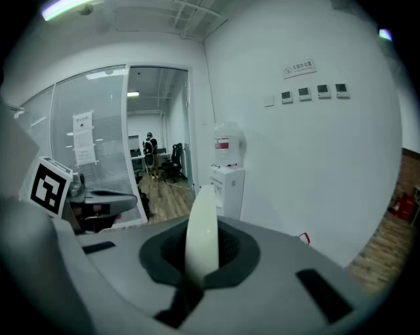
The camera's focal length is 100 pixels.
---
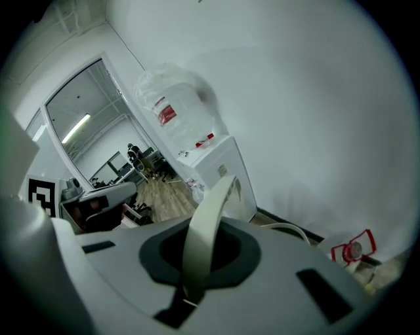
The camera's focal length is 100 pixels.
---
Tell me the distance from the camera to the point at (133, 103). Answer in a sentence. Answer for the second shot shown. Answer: The camera sees the point at (133, 103) at a depth of 75.2 centimetres.
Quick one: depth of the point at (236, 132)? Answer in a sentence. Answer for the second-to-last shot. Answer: The depth of the point at (236, 132) is 88.2 centimetres.
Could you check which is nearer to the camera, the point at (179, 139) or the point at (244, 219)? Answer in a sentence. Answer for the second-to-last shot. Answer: Out of the point at (179, 139) and the point at (244, 219), closest to the camera is the point at (244, 219).
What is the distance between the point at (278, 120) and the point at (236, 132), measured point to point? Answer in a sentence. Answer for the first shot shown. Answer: distance from the point at (278, 120) to the point at (236, 132) is roughly 37.6 centimetres
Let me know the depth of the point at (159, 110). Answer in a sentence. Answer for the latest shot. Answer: The depth of the point at (159, 110) is 37.6 centimetres.
